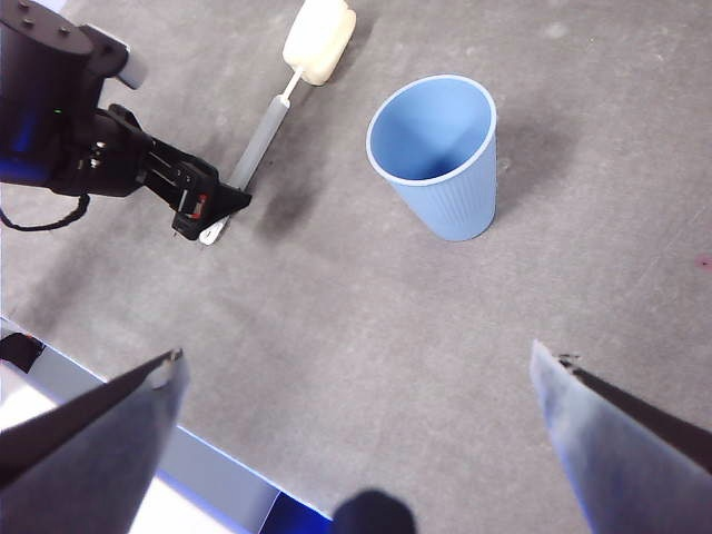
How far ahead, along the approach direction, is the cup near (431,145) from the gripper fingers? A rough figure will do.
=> 27 centimeters.
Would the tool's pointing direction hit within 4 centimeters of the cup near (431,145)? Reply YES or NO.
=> NO.
